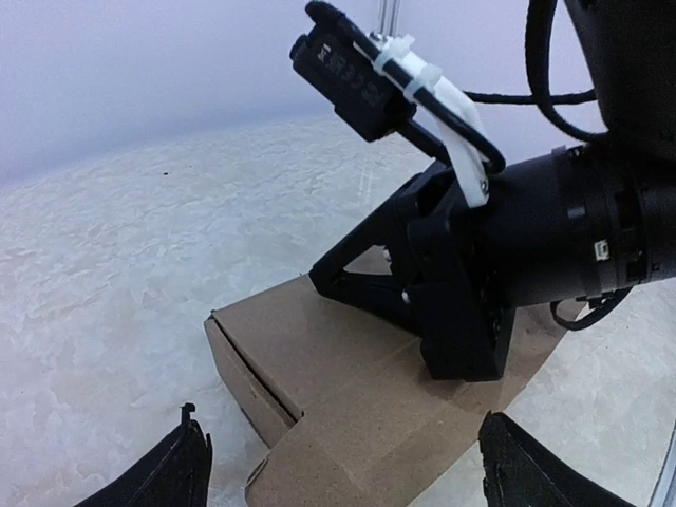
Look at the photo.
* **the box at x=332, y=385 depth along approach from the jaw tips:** 1.7 inches
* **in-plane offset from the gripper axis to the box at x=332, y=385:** left by 0.1 inches and down by 0.9 inches
